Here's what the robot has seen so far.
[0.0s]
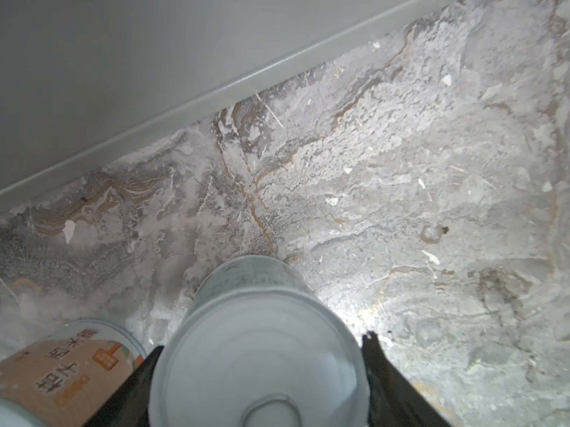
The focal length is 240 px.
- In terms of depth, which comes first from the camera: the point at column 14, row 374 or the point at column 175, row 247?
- The point at column 14, row 374.
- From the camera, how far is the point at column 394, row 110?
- About 15.0 centimeters.
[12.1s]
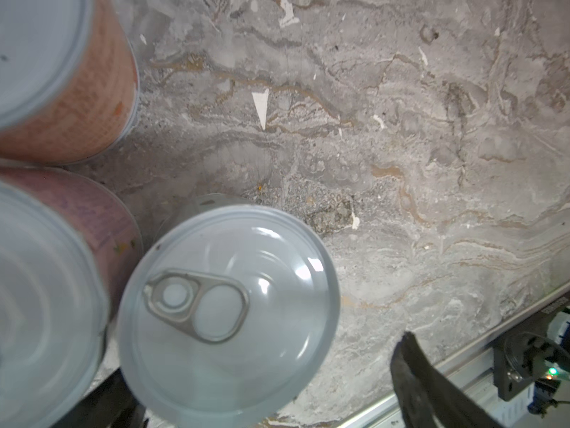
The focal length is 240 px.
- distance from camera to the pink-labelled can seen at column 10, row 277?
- About 5.6 centimeters.
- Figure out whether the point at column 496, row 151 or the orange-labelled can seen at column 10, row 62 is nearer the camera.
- The orange-labelled can seen at column 10, row 62.
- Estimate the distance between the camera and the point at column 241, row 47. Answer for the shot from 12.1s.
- About 12.8 centimeters.
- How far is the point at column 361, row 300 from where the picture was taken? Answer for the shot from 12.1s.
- About 18.0 centimeters.
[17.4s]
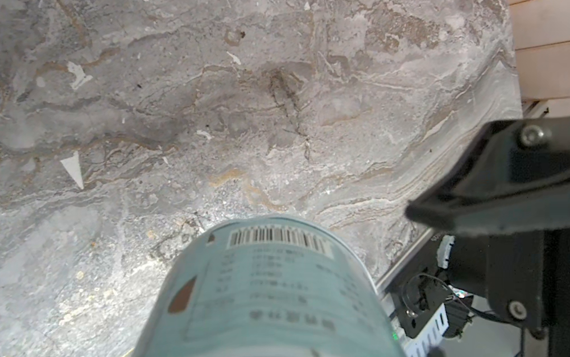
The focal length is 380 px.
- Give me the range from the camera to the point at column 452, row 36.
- About 43.3 centimeters.
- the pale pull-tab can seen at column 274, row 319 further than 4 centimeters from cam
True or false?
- True.
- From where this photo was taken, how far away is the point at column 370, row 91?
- About 35.7 centimeters.
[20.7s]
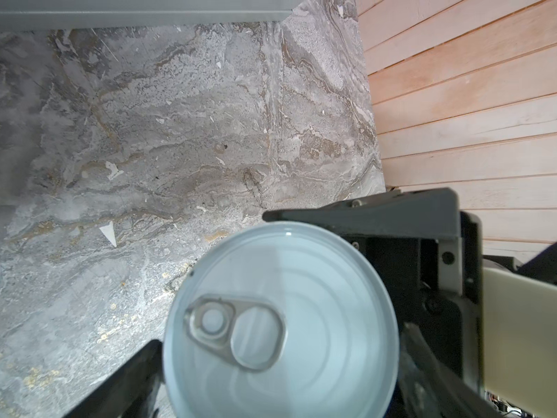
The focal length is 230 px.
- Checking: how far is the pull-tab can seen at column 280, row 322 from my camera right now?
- About 7.6 centimeters.
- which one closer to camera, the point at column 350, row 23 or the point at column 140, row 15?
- The point at column 140, row 15.
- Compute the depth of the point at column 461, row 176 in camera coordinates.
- About 55.4 centimeters.
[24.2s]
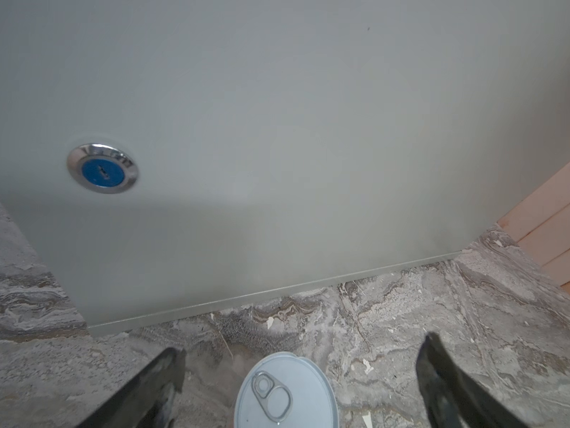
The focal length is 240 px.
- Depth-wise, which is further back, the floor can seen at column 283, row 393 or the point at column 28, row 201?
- The floor can seen at column 283, row 393.
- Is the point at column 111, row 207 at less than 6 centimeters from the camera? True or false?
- False.
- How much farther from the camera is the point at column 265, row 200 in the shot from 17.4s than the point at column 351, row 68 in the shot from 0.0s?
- 14.7 centimeters.
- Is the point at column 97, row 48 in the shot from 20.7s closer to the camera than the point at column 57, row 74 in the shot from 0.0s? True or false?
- False.
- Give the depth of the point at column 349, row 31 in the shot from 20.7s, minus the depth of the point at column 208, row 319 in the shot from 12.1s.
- 38.5 centimeters.
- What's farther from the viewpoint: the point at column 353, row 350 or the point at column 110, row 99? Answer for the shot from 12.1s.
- The point at column 353, row 350.
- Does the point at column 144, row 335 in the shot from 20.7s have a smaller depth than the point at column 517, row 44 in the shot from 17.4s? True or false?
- True.
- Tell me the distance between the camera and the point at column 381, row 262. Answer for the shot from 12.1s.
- About 18.3 centimeters.
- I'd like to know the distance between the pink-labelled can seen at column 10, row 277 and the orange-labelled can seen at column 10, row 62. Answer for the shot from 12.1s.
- About 4.8 centimeters.
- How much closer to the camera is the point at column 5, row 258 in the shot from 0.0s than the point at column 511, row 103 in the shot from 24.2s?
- 5.2 centimeters.
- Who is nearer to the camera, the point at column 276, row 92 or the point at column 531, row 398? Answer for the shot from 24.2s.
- The point at column 276, row 92.
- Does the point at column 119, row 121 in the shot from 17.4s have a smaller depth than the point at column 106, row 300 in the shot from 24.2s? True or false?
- False.
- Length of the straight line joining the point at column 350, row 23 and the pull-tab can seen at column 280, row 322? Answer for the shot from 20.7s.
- About 55.4 centimeters.
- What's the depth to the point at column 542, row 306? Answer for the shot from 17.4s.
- About 14.0 centimeters.
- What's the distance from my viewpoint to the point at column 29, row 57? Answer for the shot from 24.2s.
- About 8.6 centimeters.
